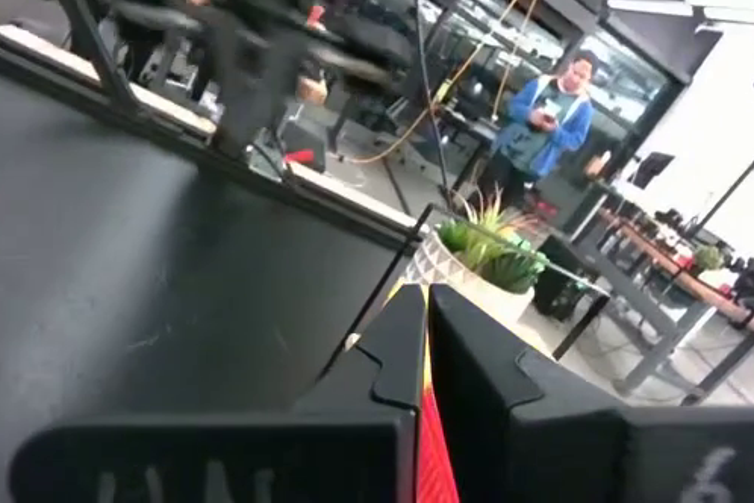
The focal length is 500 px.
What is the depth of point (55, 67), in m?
0.63
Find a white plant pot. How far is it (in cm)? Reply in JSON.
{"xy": [433, 267], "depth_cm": 49.4}
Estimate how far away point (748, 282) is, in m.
2.91
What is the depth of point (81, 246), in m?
0.42
